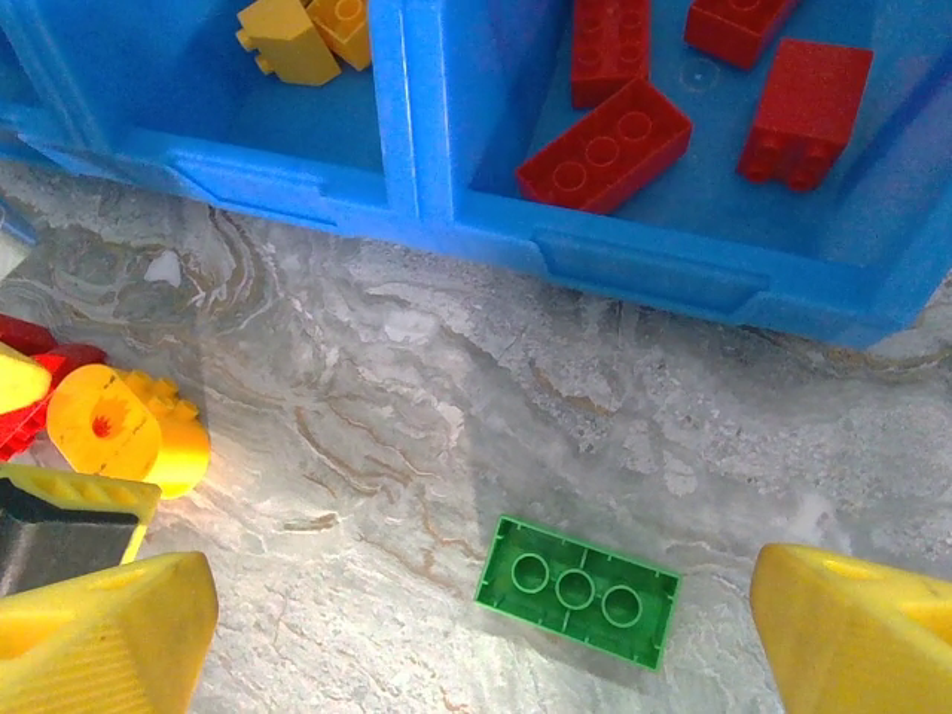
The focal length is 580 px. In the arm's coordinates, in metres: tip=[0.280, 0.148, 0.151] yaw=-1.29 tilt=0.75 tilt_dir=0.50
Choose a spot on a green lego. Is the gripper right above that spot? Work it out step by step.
Green lego: at (580, 591)
Spot straight below the gripper: (551, 550)
Error right in the image ≈ 0.008 m
Error up in the image ≈ -0.014 m
Image right, in the arm's axes = (cos(yaw), sin(yaw)) = (cos(-1.29), sin(-1.29)) = (0.277, -0.961)
Image up, in the arm's axes = (-sin(yaw), cos(yaw)) = (0.961, 0.277)
Move = error right × image right + error up × image up = 0.008 × (0.277, -0.961) + (-0.014) × (0.961, 0.277) = (-0.011, -0.012) m
Target = tip + move = (0.280, 0.148) + (-0.011, -0.012) = (0.269, 0.136) m
Length of the move = √((-0.011)² + (-0.012)²) = 0.016 m
Lined up (within 0.02 m)? 0.016 < 0.02, so yes
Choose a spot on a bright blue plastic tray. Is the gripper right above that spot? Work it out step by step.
Bright blue plastic tray: at (140, 92)
Spot straight below the gripper: (551, 550)
Error right in the image ≈ -0.158 m
Error up in the image ≈ 0.186 m
Image right, in the arm's axes = (cos(yaw), sin(yaw)) = (cos(-1.29), sin(-1.29)) = (0.277, -0.961)
Image up, in the arm's axes = (-sin(yaw), cos(yaw)) = (0.961, 0.277)
Move = error right × image right + error up × image up = -0.158 × (0.277, -0.961) + 0.186 × (0.961, 0.277) = (0.135, 0.203) m
Target = tip + move = (0.280, 0.148) + (0.135, 0.203) = (0.415, 0.351) m
Length of the move = √(0.135² + 0.203²) = 0.244 m
Lined up (within 0.02 m)? 0.244 ≥ 0.02, so no
